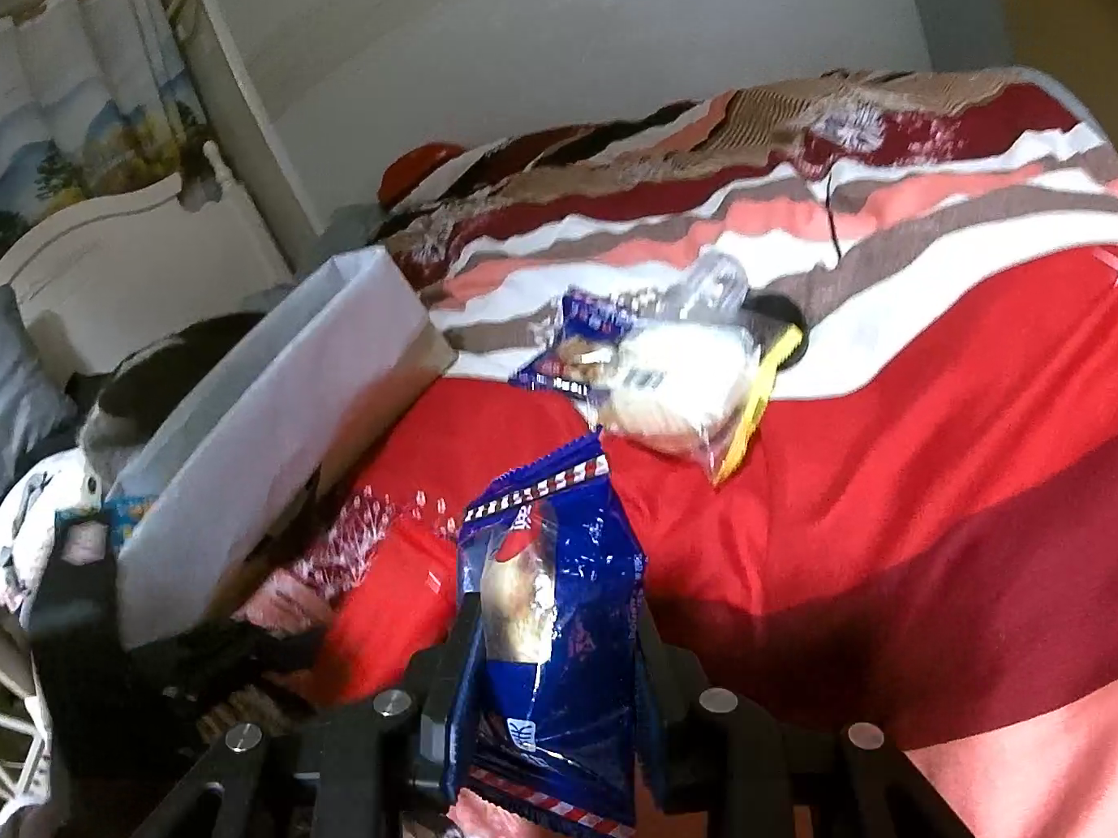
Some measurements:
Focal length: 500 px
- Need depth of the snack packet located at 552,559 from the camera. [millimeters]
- 104 millimetres
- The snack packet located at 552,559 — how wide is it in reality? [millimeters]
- 32 millimetres
